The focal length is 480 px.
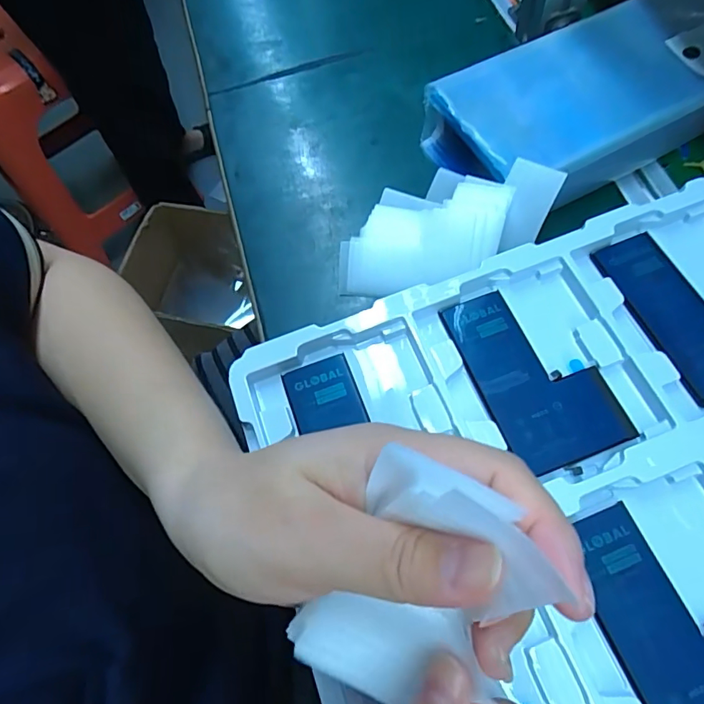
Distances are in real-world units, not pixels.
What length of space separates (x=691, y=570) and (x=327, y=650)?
0.176m

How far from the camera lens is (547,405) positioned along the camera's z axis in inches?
9.99

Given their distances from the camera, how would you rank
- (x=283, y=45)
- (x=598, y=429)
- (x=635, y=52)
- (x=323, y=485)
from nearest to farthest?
(x=323, y=485)
(x=598, y=429)
(x=635, y=52)
(x=283, y=45)

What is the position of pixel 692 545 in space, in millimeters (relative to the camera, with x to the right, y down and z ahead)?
(163, 93, 218)

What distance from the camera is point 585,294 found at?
278 mm

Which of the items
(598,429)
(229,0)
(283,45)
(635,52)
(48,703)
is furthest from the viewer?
(229,0)

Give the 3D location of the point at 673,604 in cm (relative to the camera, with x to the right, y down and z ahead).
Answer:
(14.7, 11.6, 20.7)

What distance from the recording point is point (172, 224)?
998 millimetres

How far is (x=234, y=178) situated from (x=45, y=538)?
0.330m

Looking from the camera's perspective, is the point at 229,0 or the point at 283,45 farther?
the point at 229,0

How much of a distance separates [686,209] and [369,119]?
0.272m

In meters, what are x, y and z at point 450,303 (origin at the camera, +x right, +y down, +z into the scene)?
(0.060, -0.029, 0.287)

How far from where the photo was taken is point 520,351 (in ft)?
0.882

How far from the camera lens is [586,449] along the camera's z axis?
9.53 inches

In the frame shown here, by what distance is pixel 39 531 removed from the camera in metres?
0.186

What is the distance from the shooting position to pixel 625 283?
281mm

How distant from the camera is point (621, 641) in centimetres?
20.4

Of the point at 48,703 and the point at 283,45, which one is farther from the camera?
the point at 283,45

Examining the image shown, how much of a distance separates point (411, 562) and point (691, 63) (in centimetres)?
45.0

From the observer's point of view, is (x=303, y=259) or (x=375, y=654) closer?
(x=375, y=654)

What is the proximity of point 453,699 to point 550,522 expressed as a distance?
0.227ft

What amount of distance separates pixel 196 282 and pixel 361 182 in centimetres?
74.6

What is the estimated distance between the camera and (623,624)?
0.206 meters
